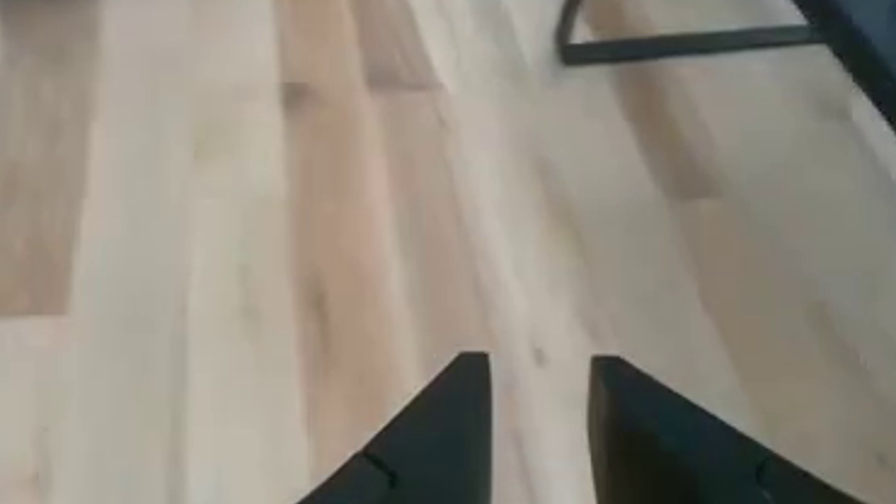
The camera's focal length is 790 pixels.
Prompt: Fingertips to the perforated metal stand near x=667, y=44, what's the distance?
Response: 0.389m

